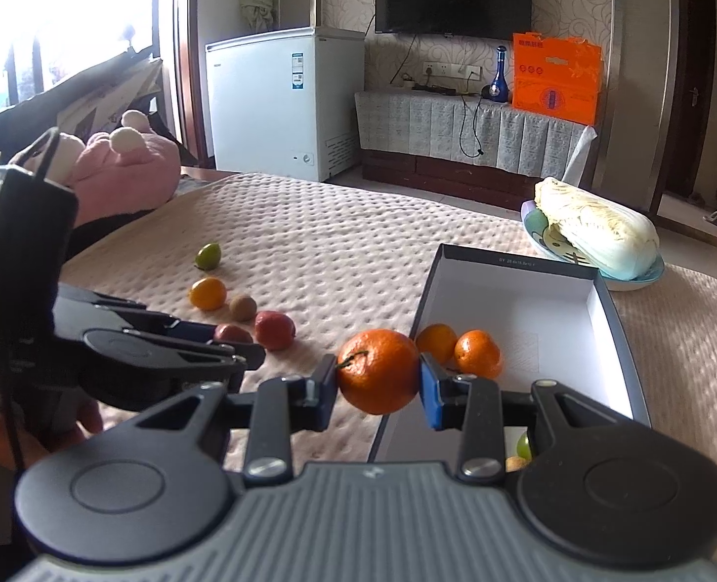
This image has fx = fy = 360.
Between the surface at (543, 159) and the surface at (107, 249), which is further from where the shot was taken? surface at (543, 159)
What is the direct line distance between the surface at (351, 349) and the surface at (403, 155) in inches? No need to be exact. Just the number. 73
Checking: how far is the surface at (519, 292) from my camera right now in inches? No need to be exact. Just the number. 14
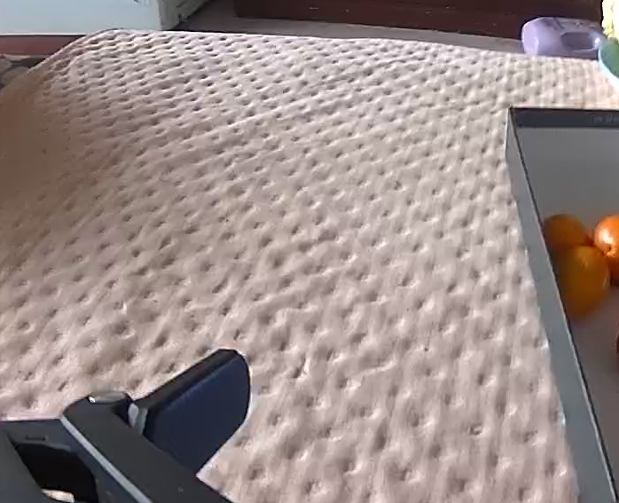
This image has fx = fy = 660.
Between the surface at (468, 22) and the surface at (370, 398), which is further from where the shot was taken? surface at (468, 22)
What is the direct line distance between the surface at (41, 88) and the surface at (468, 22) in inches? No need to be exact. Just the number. 58
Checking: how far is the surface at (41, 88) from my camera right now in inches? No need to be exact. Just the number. 24
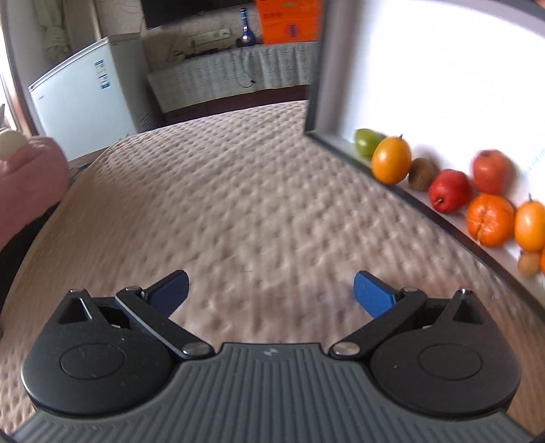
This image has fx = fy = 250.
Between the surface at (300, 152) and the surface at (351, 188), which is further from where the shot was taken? surface at (300, 152)
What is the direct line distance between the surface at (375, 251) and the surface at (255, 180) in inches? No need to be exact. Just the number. 6
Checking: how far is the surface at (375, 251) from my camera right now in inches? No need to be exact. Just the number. 7
